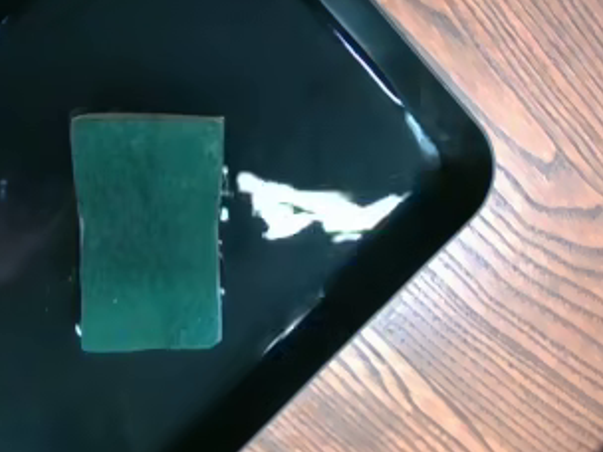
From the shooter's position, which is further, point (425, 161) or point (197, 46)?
point (425, 161)

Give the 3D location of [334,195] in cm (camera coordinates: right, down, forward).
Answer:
(1.5, -1.3, 29.1)

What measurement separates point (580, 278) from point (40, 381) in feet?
0.861

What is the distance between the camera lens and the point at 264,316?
29.3 centimetres

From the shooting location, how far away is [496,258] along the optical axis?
1.024 ft

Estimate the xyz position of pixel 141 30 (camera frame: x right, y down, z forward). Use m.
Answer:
(-0.064, -0.078, 0.265)

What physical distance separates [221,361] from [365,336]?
0.070m

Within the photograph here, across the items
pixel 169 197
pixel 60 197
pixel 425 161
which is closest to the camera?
pixel 169 197

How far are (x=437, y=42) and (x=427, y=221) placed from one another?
0.258 feet

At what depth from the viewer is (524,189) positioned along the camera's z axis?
309 mm

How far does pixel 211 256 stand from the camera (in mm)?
252

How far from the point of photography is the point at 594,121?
0.311 meters

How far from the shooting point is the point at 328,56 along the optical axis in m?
0.280

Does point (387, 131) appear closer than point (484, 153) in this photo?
No

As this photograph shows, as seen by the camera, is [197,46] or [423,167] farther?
[423,167]

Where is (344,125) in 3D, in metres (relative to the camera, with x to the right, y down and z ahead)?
(0.019, -0.043, 0.286)

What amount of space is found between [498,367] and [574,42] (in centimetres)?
15.9

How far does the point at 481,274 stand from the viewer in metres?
0.312

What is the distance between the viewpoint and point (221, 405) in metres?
0.294

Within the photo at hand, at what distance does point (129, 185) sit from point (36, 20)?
0.078m

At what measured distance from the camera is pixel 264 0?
27.2 cm

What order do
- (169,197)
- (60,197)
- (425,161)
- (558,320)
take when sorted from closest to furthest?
(169,197) → (60,197) → (425,161) → (558,320)

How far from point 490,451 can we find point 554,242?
112mm
